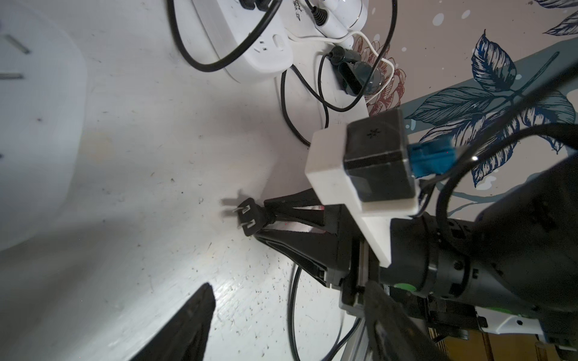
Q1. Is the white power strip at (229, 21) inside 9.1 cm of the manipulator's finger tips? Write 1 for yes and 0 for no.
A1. 0

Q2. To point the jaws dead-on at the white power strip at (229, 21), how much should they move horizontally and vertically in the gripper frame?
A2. left: 5.0 cm / up: 12.0 cm

